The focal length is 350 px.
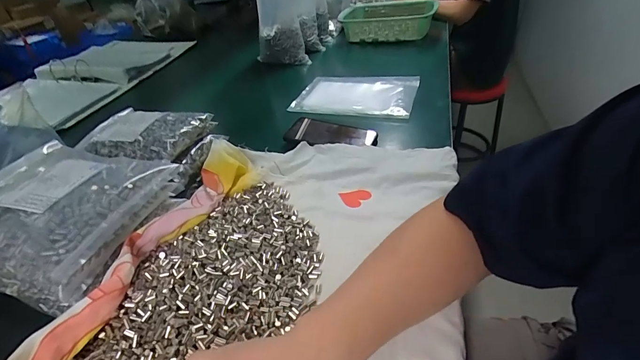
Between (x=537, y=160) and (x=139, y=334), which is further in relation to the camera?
(x=139, y=334)

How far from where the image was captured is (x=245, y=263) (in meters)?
0.41

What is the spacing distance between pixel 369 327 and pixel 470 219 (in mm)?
121

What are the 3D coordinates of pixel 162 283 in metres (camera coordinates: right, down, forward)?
(-0.169, 0.111, 0.370)

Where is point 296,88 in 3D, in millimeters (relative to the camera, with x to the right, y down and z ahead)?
(-71, -279, 1049)

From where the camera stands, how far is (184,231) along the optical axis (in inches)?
17.61

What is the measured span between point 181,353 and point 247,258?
0.12 m

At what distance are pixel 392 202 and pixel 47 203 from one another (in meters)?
0.42

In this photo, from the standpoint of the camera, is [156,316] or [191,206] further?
[191,206]

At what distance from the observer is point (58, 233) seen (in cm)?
35.2

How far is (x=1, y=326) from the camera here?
497mm

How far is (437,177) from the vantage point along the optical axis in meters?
0.52

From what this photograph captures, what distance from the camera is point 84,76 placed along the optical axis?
99.3cm

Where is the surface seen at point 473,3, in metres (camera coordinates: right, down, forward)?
(0.513, -0.586, 1.152)

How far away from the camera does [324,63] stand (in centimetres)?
110.5

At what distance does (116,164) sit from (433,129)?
514mm

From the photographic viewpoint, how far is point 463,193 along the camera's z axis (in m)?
0.30

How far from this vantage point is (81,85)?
3.178 feet

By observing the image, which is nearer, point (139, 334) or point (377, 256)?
point (377, 256)

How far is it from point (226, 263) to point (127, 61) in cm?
111.2

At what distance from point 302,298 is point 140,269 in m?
0.20

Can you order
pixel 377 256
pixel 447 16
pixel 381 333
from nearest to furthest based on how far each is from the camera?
1. pixel 381 333
2. pixel 377 256
3. pixel 447 16

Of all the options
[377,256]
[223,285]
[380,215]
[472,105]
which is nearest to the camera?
[377,256]
